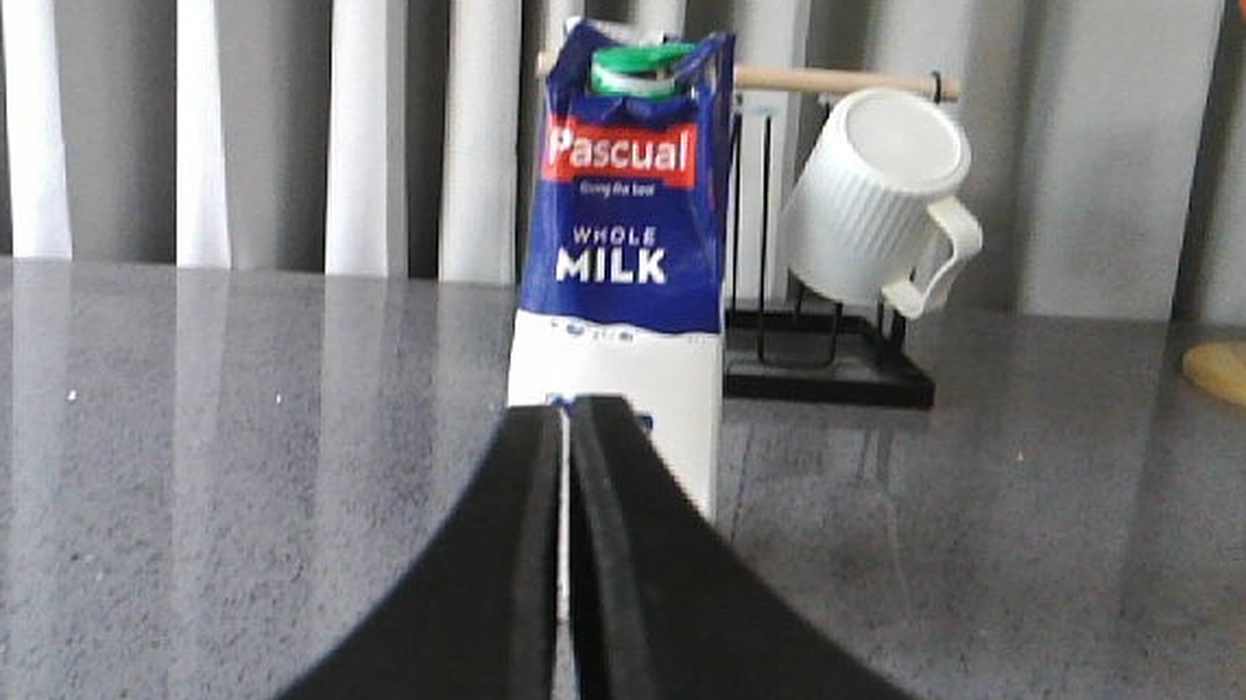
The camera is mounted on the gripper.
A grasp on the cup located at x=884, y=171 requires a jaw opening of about 10.1 centimetres.
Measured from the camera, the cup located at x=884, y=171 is 55.7 centimetres away.
